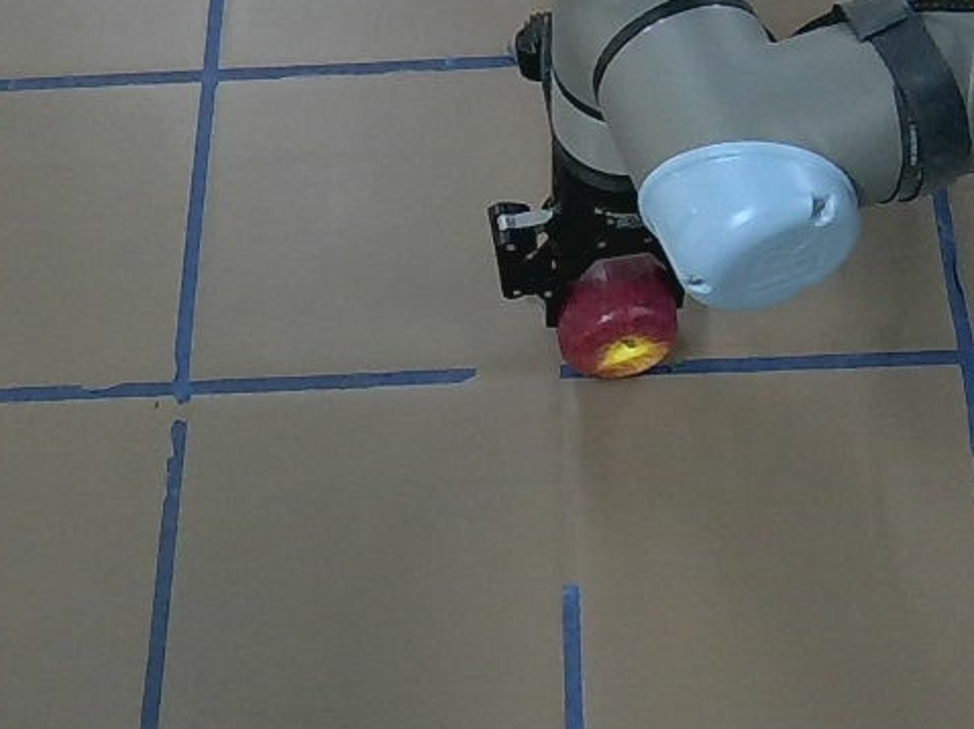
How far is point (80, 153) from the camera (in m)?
0.98
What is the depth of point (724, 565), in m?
0.83
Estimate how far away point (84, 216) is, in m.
0.95
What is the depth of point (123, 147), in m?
0.98
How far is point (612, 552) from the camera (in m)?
0.83
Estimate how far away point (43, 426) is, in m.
0.89
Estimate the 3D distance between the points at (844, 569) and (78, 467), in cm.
46.6
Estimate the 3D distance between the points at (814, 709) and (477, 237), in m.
0.36
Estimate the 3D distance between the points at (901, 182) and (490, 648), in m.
0.38
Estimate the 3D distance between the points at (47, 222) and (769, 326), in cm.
48.1
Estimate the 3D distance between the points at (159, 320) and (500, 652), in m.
0.31
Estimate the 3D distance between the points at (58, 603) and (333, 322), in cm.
23.8
